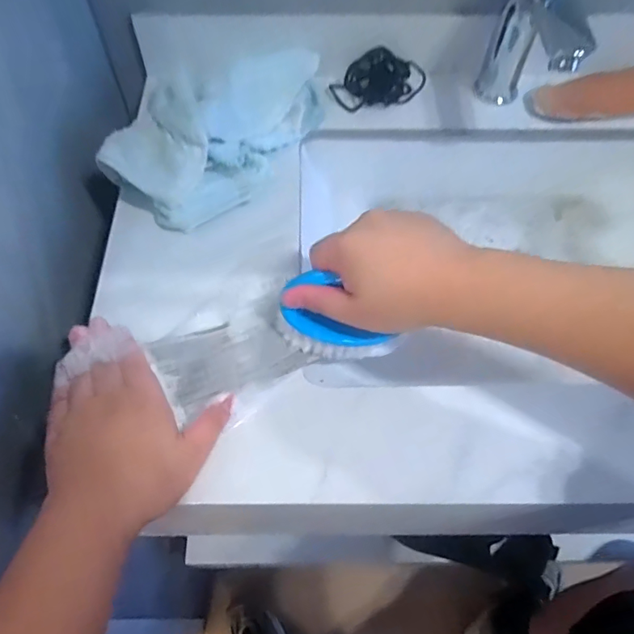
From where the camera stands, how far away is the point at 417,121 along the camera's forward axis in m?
0.558

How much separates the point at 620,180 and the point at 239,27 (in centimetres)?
47.2

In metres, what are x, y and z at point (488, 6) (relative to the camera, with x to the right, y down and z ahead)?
(0.175, -0.314, 0.532)

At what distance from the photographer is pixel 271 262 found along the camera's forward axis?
44.5 cm

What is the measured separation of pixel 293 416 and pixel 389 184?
340mm

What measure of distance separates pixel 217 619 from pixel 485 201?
37.58 inches

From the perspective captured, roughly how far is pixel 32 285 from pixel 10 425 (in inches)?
4.64

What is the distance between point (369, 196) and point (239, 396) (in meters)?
0.333

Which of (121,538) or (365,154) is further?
(365,154)

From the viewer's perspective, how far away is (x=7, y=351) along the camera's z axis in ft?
1.276

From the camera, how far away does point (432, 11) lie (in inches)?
21.41

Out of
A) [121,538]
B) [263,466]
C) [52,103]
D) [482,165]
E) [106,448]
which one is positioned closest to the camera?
[121,538]

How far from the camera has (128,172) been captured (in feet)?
1.436

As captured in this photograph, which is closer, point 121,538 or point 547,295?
point 121,538

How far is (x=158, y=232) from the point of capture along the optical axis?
455 millimetres

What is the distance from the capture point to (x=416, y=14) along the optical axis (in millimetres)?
547

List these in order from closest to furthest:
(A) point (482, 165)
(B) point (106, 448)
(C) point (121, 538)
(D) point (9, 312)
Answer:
(C) point (121, 538), (B) point (106, 448), (D) point (9, 312), (A) point (482, 165)

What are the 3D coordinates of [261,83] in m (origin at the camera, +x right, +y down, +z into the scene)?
(-0.058, -0.236, 0.521)

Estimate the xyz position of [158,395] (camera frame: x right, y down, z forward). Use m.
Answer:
(-0.116, 0.058, 0.352)

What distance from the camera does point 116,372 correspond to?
36.0 centimetres

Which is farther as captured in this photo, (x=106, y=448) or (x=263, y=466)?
(x=263, y=466)

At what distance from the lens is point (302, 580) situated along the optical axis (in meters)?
0.998

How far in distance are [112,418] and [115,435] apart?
1.4 centimetres
